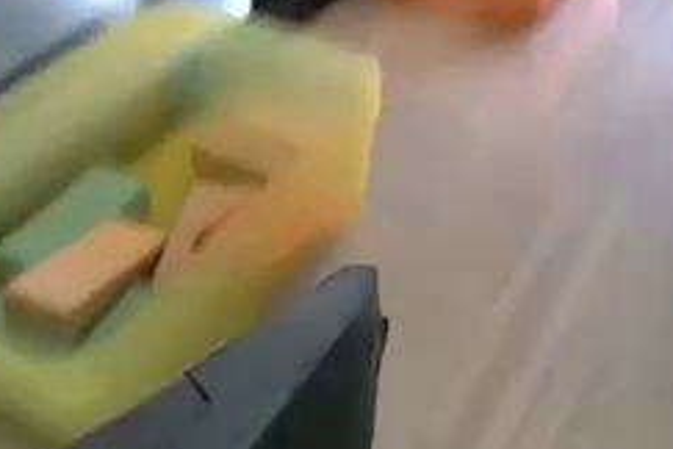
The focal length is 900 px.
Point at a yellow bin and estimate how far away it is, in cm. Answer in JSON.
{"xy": [186, 65], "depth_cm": 42.6}
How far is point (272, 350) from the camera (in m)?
0.081
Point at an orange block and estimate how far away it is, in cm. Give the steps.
Pixel: (65, 292)
Endpoints: (28, 326), (134, 224)
Apparent size = √((134 - 28)² + (326 - 224)²) = 147 px
Physical size ≈ 5.8 cm
Depth = focal length · physical size / apparent size = 900 · 5.8 / 147 = 35.5 cm
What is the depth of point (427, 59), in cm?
50.4
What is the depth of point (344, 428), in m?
0.089
